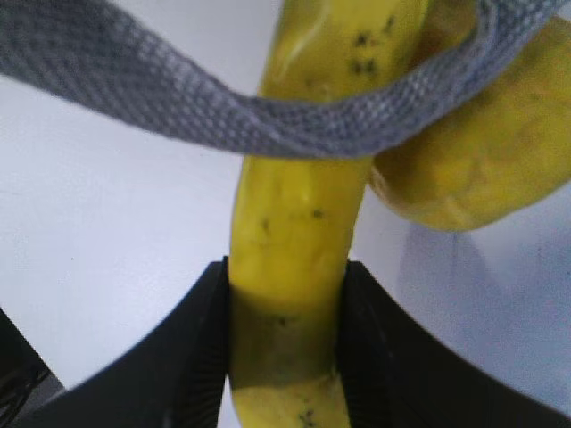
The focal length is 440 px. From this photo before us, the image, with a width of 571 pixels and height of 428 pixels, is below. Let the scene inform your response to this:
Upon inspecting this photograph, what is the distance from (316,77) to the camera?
8.4 centimetres

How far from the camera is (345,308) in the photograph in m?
0.10

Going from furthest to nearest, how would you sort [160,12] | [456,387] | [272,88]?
[160,12], [272,88], [456,387]

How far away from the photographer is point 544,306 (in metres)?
0.19

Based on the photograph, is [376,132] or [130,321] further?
[130,321]

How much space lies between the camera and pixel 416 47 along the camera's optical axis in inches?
3.37

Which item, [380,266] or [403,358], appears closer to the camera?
[403,358]

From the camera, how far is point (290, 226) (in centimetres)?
9.2

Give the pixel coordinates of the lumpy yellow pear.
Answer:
(482,170)

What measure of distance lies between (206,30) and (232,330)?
0.421 feet

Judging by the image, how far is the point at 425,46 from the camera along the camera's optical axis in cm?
8.7

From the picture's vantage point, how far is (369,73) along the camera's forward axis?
8.3 cm

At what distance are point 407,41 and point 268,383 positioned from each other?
0.265ft

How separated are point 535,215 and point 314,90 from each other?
139 mm

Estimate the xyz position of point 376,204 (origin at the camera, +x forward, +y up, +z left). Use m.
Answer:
(0.188, -0.003, -0.038)

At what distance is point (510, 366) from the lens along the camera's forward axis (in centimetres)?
19.7

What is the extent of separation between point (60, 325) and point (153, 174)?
98mm

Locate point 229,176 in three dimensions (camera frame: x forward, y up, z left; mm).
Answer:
(195, 9, 26)
